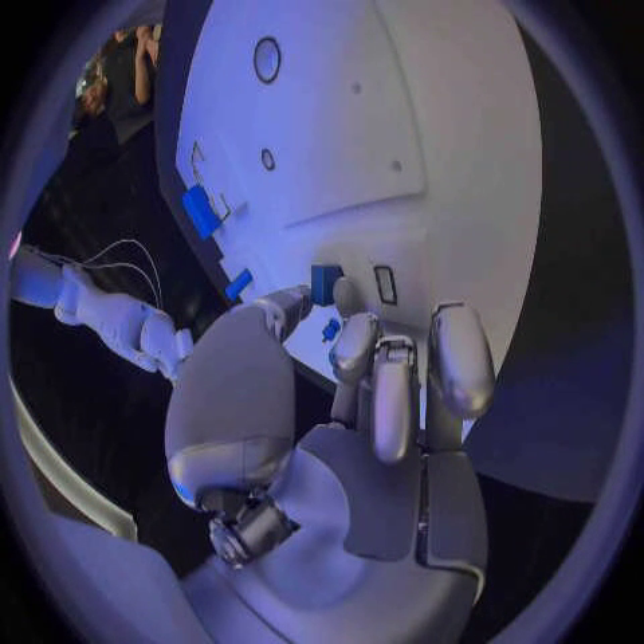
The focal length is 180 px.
What's the depth of the spot at pixel x=330, y=183 in this frame? Answer in millimeters.
=> 89 millimeters
In this picture, how far from the camera is the spot at pixel x=455, y=224? Answer in millimeters.
=> 65 millimeters
Estimate how far from the lens the spot at pixel x=244, y=243 is. Answer in millimeters.
=> 215 millimeters
closer one? the spot at pixel x=248, y=129 / the spot at pixel x=361, y=164
=> the spot at pixel x=361, y=164
Tell me the distance between the camera and the spot at pixel x=328, y=219. Answer in millimeters.
=> 112 millimeters
I'd like the distance from the camera to the spot at pixel x=395, y=264. Answer in millimeters.
=> 97 millimeters
